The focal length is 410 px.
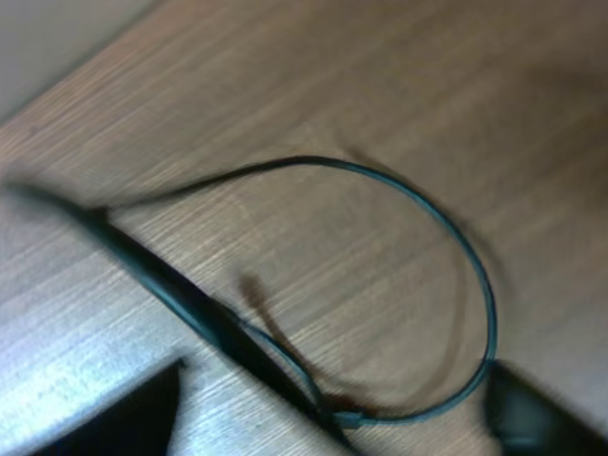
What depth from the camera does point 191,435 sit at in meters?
0.278

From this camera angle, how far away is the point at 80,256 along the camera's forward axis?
302mm

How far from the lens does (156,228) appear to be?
0.961 feet

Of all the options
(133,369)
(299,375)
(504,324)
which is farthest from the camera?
(133,369)

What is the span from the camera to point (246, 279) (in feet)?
0.912

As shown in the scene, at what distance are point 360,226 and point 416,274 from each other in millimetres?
47

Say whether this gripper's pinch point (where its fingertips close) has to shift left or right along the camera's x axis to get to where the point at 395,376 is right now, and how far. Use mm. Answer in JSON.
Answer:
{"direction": "right", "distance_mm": 50}

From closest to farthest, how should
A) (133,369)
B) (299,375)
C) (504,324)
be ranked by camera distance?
(504,324), (299,375), (133,369)

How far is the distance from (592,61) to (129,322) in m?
0.351

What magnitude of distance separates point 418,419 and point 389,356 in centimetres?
4.3

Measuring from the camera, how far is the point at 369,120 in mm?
270

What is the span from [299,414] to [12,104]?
0.303 m

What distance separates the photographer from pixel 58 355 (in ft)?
0.985

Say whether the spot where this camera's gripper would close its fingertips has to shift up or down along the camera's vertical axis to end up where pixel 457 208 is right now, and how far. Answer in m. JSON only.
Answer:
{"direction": "up", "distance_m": 0.047}

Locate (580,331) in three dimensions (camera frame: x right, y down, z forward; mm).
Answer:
(169, 63, 236)

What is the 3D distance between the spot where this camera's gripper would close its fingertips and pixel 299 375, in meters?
0.183

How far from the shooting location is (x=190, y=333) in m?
0.283

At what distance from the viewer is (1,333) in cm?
30.9

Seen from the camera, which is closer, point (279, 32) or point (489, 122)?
point (489, 122)

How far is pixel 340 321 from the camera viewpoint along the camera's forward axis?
264 mm

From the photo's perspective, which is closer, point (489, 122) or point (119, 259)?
point (489, 122)

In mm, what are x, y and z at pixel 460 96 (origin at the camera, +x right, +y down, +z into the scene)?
(102, -86, 259)

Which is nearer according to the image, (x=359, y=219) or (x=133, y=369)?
(x=359, y=219)

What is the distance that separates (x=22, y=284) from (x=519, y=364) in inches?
13.49

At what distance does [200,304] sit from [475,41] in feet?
0.829

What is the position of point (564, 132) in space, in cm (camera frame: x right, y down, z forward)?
(16.5, -6.1, 24.5)

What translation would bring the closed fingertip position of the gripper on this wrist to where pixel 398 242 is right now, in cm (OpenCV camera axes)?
(5.3, -2.5, 16.6)
